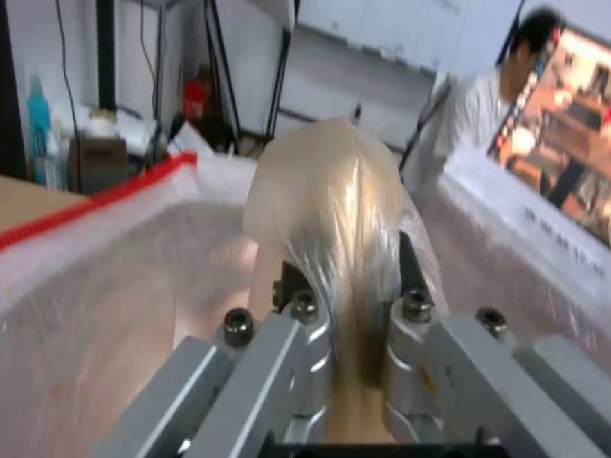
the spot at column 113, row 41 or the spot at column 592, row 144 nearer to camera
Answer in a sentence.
Of the two, the spot at column 113, row 41 and the spot at column 592, row 144, the one nearest the camera is the spot at column 592, row 144.

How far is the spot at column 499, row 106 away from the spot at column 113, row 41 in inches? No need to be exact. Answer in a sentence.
The spot at column 499, row 106 and the spot at column 113, row 41 sit about 71 in from each other.

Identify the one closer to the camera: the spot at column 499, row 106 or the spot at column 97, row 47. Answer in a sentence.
Between the spot at column 499, row 106 and the spot at column 97, row 47, the lens is nearest to the spot at column 97, row 47.

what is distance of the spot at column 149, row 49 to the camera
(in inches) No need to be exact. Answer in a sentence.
As far as I can tell, the spot at column 149, row 49 is 62 in from the camera.

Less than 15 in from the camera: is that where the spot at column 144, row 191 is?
Yes.

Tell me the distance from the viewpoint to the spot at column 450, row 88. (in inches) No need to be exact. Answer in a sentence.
Along the camera's viewing axis, the spot at column 450, row 88 is 75 in out.

